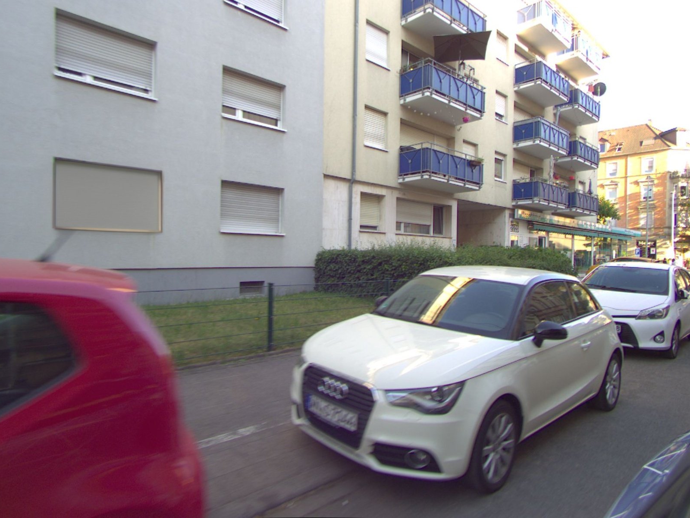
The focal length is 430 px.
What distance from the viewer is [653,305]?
7227 millimetres

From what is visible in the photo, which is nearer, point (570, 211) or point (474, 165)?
point (474, 165)

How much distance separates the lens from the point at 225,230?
10635 millimetres

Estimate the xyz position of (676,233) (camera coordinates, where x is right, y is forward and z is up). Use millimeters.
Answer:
(43498, 59679, 3273)

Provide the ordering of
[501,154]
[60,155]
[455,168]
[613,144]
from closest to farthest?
[60,155]
[455,168]
[501,154]
[613,144]

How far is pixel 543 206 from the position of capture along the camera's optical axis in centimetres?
2325

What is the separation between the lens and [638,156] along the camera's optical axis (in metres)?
62.5

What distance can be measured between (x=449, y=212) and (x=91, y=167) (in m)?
13.7

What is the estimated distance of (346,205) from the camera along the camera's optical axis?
13.8m

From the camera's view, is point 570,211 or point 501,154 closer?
point 501,154

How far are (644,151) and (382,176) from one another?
6262cm

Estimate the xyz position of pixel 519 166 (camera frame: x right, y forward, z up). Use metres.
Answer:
(9.03, 22.93, 4.63)

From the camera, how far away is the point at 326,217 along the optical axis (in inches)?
524

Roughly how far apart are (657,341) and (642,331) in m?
0.24

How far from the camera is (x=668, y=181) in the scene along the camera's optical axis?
198 feet

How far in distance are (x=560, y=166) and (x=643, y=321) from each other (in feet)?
69.0

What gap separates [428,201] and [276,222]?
7769 mm

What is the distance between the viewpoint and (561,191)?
74.1 feet

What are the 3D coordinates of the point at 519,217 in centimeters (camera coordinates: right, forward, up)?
(877, 2238, 204)

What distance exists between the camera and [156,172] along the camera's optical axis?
9.45 m

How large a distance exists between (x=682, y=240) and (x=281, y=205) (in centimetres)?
6681

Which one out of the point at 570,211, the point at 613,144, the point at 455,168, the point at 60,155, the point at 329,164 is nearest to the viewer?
the point at 60,155

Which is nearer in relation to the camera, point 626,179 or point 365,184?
point 365,184
